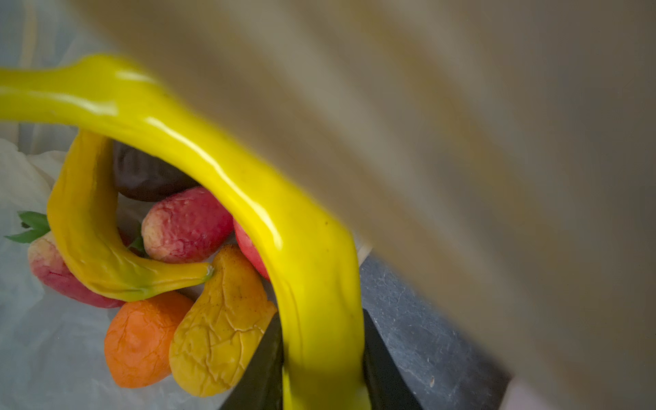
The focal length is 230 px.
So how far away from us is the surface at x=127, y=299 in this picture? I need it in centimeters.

about 14.3 cm

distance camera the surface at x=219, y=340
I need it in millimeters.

about 135 mm

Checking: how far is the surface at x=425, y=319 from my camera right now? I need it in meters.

about 0.179 m

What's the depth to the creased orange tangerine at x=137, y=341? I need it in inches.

about 6.1 in

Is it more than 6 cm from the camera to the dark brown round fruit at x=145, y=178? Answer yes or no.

yes

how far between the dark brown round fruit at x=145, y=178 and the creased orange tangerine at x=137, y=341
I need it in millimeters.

about 103 mm

